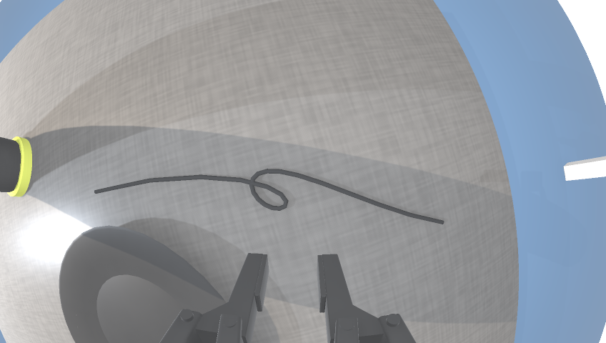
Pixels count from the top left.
Which side would I find the plate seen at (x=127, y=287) on relative to my fingers, left or right?
=> left
What's the camera's distance to the plate, in cm? Leave out the unit.
=> 18.3
